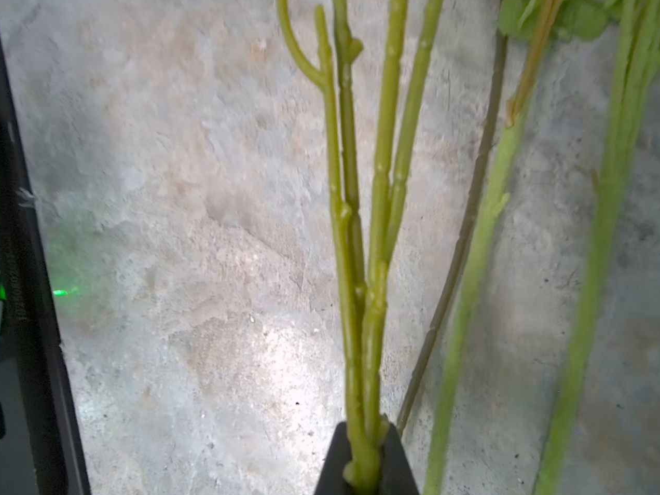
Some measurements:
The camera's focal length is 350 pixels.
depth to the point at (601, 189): 13.5 centimetres.
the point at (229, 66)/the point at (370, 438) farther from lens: The point at (229, 66).
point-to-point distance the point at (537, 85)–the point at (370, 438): 15.3 centimetres.
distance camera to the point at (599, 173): 13.7 centimetres.
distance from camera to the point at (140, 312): 17.6 centimetres.
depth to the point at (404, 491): 6.9 centimetres.
